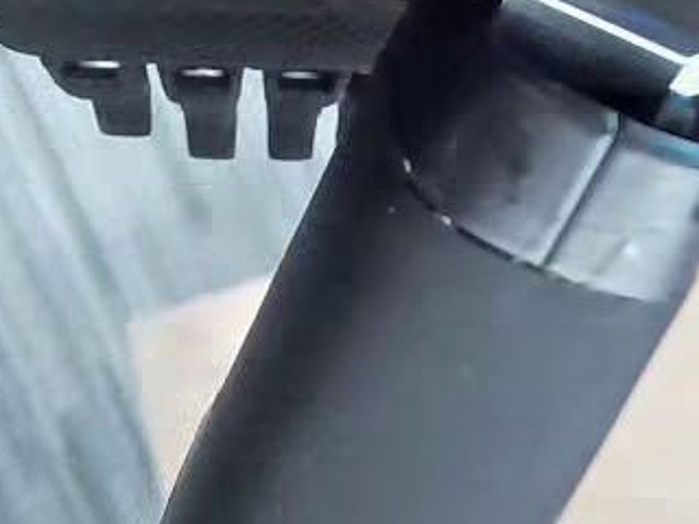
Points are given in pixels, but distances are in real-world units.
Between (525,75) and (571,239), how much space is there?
12mm

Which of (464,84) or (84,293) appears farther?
(84,293)

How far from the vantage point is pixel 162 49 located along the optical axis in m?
0.08

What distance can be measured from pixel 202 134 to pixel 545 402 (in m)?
0.12

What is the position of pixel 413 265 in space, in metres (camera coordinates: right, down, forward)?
(0.005, 0.000, 0.050)

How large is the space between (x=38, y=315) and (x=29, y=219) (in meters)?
0.09

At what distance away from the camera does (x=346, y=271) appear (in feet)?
0.17

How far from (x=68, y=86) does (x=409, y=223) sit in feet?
0.30

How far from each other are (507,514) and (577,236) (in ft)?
0.08

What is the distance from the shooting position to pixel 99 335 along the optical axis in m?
0.63

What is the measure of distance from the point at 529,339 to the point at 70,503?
0.63 m

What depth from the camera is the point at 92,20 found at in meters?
0.07

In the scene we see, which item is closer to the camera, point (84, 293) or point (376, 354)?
point (376, 354)

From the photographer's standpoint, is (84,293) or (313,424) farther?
(84,293)

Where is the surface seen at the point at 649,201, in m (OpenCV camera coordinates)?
(0.021, -0.004, 0.048)

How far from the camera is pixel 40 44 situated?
0.08m

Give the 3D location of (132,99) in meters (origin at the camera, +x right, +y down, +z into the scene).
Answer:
(-0.045, -0.034, 0.132)

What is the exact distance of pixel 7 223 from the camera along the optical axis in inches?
23.36

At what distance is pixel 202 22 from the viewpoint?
7.1cm

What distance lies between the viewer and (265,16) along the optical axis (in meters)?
0.07

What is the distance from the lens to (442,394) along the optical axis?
0.05m
